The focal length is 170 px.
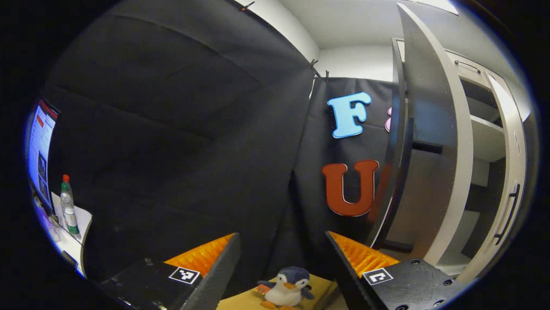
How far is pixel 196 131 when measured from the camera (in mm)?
557

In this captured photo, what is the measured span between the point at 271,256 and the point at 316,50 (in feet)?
9.33

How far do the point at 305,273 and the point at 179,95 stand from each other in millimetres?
755

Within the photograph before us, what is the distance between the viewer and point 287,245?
34.81 inches

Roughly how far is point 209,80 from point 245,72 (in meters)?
0.20

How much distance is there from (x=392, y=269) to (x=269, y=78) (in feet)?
3.03

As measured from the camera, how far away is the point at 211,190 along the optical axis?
614mm

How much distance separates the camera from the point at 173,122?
489mm

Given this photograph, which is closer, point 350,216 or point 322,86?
point 350,216

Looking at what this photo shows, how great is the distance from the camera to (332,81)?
1.11 m

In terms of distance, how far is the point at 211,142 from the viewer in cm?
60.8

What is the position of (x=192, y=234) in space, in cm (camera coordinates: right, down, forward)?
(-32.7, 34.8, 54.6)

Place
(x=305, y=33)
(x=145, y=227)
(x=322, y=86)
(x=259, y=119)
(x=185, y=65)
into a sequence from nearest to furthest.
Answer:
(x=145, y=227)
(x=185, y=65)
(x=259, y=119)
(x=322, y=86)
(x=305, y=33)

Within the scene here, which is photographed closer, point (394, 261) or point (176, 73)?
point (394, 261)

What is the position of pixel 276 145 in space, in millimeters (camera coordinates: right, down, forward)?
(8, -55, 878)

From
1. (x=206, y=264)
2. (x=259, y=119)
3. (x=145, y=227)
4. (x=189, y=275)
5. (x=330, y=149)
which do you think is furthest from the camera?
(x=330, y=149)

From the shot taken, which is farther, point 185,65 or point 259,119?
point 259,119

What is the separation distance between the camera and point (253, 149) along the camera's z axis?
765mm

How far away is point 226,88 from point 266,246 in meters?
0.94

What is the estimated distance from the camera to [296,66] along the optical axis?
98.2 cm

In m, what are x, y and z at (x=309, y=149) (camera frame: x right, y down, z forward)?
(0.207, -0.035, 1.004)

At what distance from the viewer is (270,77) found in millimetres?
811

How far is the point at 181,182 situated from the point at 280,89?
719 millimetres
